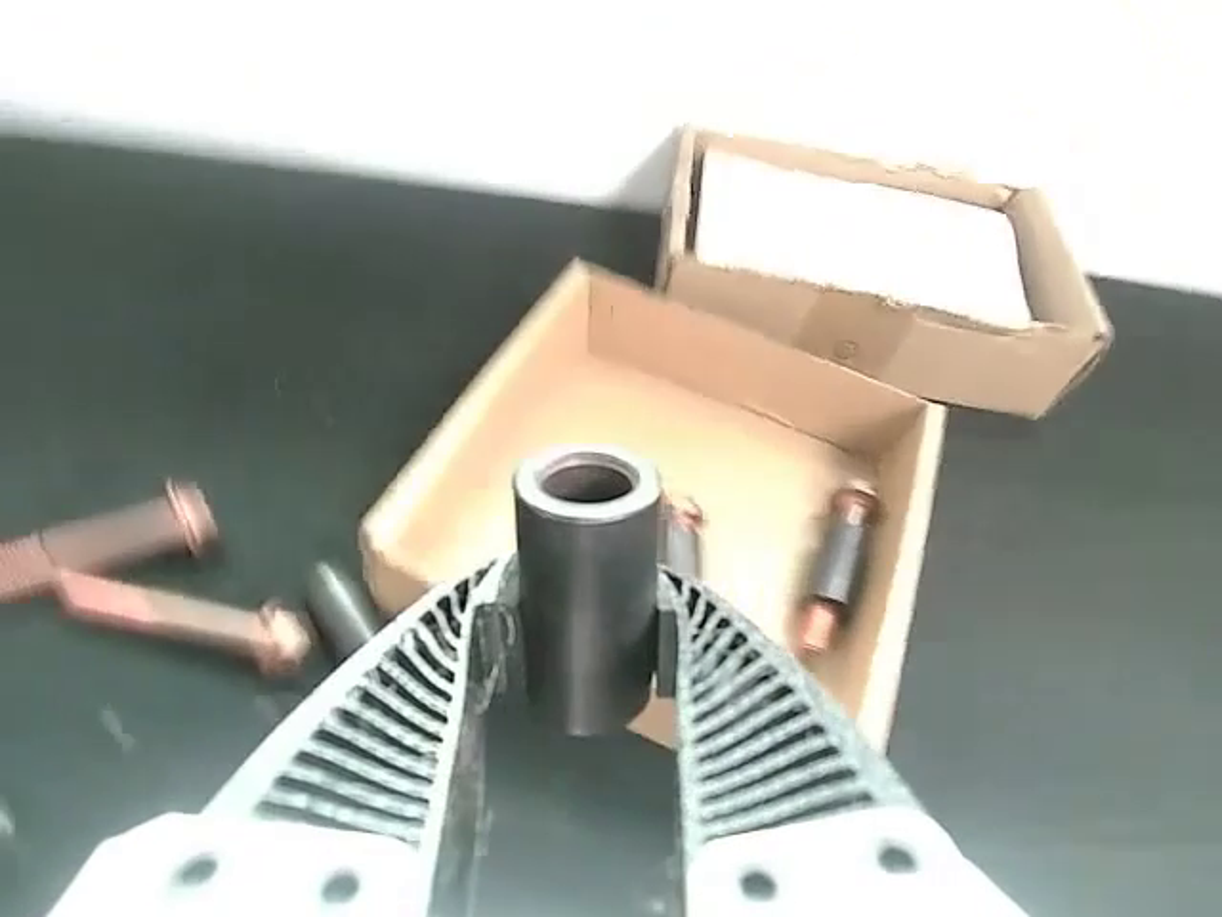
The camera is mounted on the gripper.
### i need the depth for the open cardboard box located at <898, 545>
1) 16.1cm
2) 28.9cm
2)

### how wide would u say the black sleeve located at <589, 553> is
1.8cm.

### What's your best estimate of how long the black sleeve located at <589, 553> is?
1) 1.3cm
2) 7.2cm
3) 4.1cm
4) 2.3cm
3)

